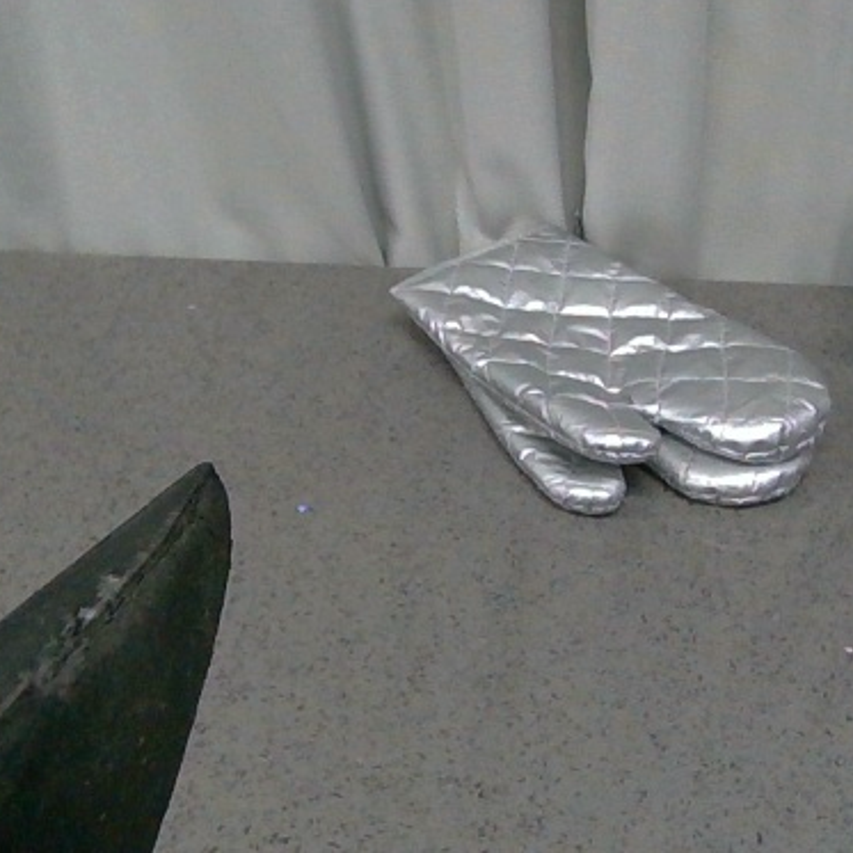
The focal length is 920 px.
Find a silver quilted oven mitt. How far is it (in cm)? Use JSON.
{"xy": [584, 355], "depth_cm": 56.1}
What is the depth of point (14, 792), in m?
0.06
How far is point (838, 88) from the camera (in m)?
0.62
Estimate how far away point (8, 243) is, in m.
0.72
